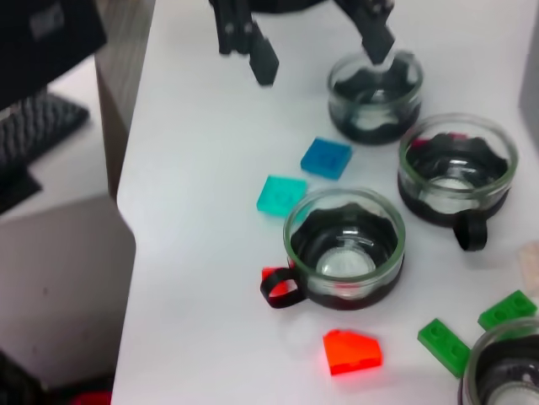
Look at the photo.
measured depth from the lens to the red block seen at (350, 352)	31.0 cm
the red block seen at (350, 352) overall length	3.2 cm
